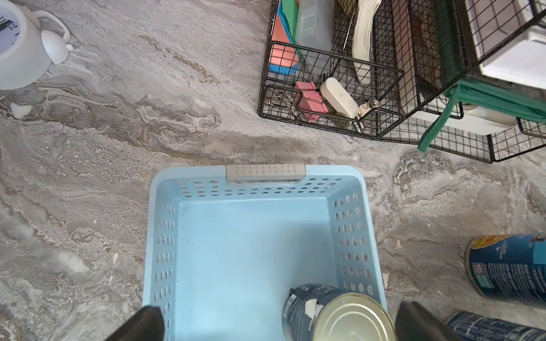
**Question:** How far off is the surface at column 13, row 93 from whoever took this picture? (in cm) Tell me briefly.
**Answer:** 30.0 centimetres, roughly.

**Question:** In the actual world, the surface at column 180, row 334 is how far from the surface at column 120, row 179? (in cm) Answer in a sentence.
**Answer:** They're about 17.5 centimetres apart.

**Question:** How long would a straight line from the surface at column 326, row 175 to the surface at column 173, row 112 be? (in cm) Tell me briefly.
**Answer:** About 21.3 centimetres, straight-line.

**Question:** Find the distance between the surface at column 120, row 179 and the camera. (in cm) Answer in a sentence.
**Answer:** That's 29.5 centimetres.

